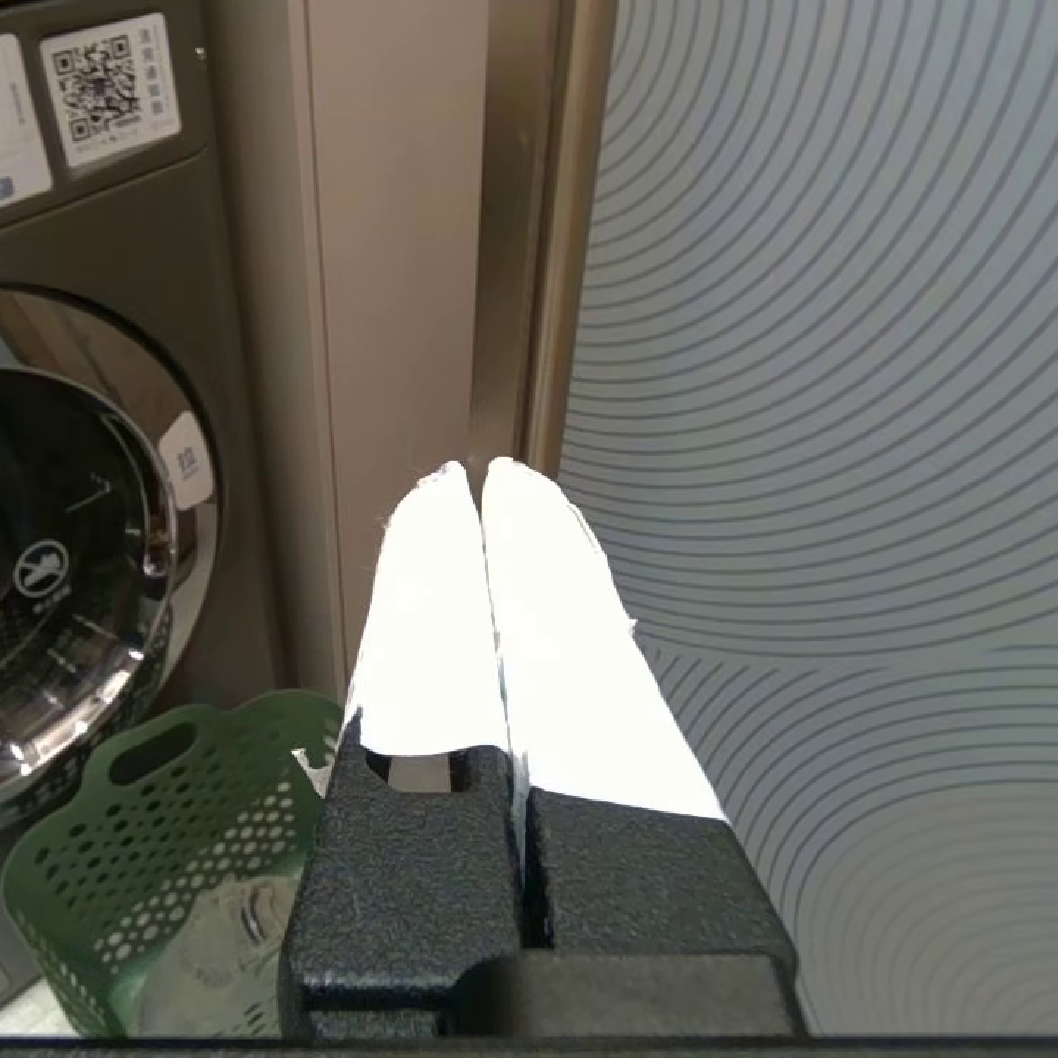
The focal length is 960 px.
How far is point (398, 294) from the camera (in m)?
0.961
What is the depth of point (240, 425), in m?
0.928
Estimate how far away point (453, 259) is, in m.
0.993
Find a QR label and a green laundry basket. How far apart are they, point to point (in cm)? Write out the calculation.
QR label: at (105, 60), depth ≈ 66.3 cm
Green laundry basket: at (190, 817), depth ≈ 103.4 cm
Difference across the image ≈ 63.8 cm
Depth difference = 103.4 - 66.3 = 37.1 cm
Straight-line distance = √(difference across the image² + depth difference²) = √(63.8² + 37.1²) = 73.8 cm
